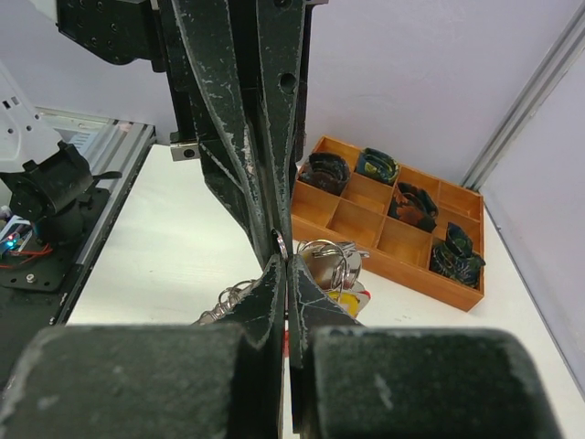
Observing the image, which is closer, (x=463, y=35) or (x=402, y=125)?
(x=463, y=35)

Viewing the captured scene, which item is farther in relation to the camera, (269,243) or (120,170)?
(120,170)

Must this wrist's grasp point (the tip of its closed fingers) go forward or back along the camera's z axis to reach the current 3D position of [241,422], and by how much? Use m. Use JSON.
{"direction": "back", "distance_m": 0.108}

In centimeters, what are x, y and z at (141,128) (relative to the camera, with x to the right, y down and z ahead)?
(-31.0, -18.9, 72.9)

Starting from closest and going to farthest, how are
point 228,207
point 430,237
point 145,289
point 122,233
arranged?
1. point 228,207
2. point 145,289
3. point 122,233
4. point 430,237

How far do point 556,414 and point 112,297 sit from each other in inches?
24.03

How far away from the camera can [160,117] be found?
73.3 centimetres

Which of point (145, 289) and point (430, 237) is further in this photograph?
point (430, 237)

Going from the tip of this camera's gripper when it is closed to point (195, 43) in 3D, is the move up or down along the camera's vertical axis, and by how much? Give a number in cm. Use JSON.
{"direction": "up", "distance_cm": 8.9}

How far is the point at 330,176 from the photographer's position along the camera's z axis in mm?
614

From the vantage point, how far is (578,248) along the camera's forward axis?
1.835 ft

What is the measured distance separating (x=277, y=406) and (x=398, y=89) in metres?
0.711

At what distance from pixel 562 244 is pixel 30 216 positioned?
78.6cm

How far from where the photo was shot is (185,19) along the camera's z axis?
0.463ft

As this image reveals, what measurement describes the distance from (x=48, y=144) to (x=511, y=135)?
0.800 metres

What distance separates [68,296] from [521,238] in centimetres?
76.7

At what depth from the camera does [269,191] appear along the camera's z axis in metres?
0.156

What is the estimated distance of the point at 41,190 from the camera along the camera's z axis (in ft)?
1.348

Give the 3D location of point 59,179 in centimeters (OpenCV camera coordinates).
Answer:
(-28.0, -4.9, 42.6)

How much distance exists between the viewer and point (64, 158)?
1.412 ft

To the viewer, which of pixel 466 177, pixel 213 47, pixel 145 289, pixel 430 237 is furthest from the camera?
pixel 466 177

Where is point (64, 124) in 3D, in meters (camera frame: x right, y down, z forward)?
(-0.448, -0.188, 0.694)

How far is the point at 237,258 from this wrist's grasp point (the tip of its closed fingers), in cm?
41.5

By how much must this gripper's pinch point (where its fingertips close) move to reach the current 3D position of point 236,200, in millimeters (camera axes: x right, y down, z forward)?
(-27, -27, 36)

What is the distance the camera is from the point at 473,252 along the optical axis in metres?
0.567

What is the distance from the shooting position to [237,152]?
15.2 centimetres

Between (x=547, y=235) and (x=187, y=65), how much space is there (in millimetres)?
680
